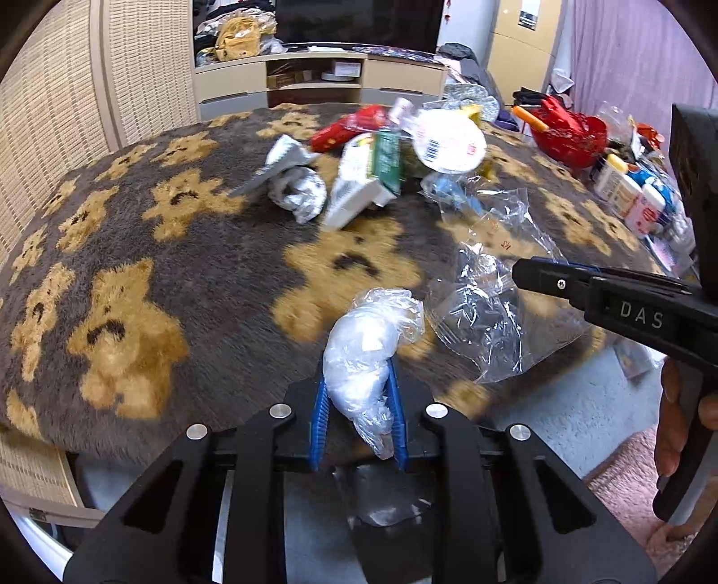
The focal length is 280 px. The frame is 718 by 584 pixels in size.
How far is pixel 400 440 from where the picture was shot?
6.8cm

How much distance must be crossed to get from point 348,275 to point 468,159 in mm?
158

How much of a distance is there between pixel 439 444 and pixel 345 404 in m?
0.040

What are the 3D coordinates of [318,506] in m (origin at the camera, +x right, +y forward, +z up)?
(-0.019, 0.101, -0.103)

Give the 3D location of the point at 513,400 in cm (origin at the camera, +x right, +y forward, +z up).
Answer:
(9.3, 13.9, -6.7)

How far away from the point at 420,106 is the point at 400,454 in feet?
5.658

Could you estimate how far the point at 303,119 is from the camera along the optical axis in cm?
37.8

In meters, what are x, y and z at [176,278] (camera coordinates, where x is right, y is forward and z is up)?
(-0.133, 0.169, 0.008)

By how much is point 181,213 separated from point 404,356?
0.757ft

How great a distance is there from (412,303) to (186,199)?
0.244 m

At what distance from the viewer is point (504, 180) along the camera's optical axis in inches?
12.17

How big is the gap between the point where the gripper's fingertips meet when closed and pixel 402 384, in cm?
4.1

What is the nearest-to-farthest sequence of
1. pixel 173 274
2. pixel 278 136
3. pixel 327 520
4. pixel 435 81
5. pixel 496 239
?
1. pixel 327 520
2. pixel 173 274
3. pixel 496 239
4. pixel 278 136
5. pixel 435 81

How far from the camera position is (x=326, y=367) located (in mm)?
101

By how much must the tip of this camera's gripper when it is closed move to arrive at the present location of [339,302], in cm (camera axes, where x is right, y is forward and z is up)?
(-1.2, 3.9, 2.7)

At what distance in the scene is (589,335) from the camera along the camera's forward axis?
170 mm

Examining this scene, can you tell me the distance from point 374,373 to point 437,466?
0.146 ft

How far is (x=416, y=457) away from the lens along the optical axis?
62 millimetres

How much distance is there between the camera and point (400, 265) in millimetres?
193

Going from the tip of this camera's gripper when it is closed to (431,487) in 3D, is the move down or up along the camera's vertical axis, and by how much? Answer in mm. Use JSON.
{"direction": "down", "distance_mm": 64}

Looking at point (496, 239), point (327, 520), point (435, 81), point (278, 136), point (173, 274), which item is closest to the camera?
point (327, 520)

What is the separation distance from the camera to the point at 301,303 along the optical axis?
0.548 ft

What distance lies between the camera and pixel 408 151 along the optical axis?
0.235 metres

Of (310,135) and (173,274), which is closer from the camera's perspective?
(173,274)

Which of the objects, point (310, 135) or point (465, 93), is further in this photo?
point (465, 93)

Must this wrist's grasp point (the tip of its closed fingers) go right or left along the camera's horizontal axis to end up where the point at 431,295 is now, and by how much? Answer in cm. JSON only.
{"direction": "right", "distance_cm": 4.7}

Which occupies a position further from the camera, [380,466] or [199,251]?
[199,251]
